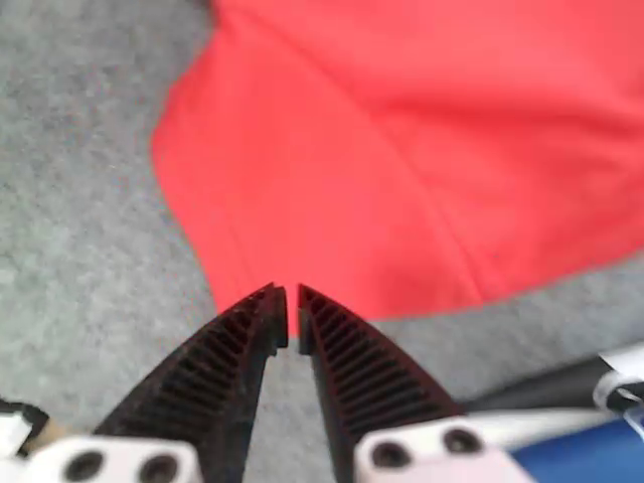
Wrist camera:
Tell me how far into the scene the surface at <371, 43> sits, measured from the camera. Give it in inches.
6.1 inches
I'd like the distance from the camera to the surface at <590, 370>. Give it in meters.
0.207 meters
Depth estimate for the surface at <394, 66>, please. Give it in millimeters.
158 millimeters
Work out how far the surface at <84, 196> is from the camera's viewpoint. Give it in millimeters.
173 millimeters
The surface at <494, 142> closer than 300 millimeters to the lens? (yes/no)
Yes
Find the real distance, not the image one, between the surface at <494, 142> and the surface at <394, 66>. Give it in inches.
1.9 inches
